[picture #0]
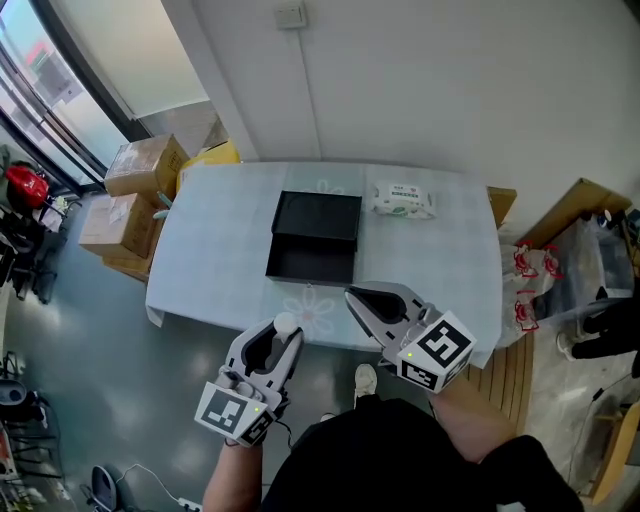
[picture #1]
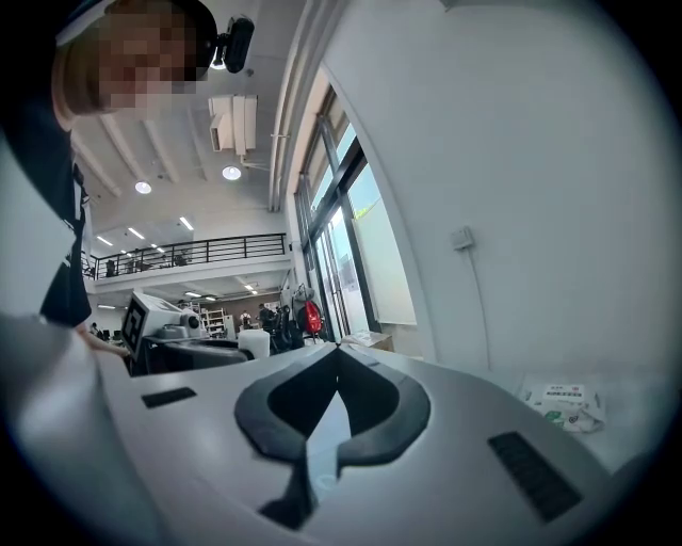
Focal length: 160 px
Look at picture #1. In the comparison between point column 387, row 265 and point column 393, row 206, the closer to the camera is point column 393, row 206.
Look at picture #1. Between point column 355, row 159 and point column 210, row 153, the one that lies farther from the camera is point column 210, row 153.
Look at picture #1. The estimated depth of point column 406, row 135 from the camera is 0.73 metres.
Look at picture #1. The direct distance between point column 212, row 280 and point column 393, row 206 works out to 5.72 metres.
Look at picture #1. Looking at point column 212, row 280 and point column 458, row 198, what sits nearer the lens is point column 458, row 198.
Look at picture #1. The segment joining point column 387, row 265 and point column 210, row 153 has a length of 5.33 metres.
